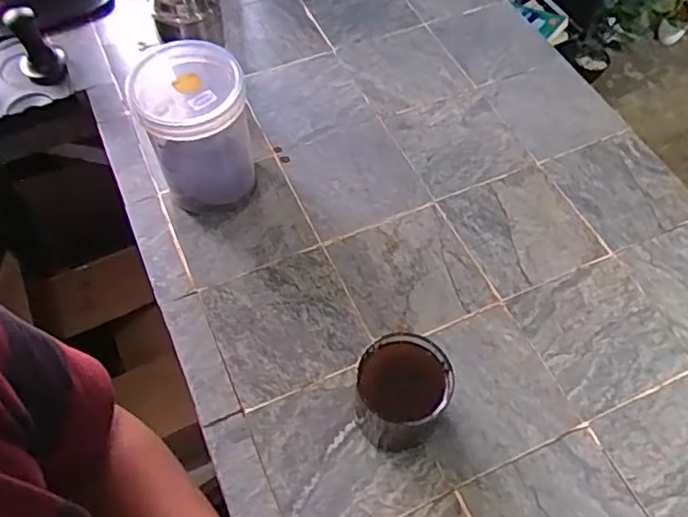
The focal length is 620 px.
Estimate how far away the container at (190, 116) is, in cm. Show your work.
Endpoints: (191, 39), (191, 213)
Real size ≈ 19.8 cm
Size in pixels = 213 − 39 = 174 px
Depth = focal length × real size / size in pixels = 620 × 19.8 / 174 = 70.6 cm
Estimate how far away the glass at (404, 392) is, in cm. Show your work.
Endpoints: (398, 332), (398, 452)
Real size ≈ 11.0 cm
Size in pixels = 452 − 332 = 120 px
Depth = focal length × real size / size in pixels = 620 × 11.0 / 120 = 56.8 cm
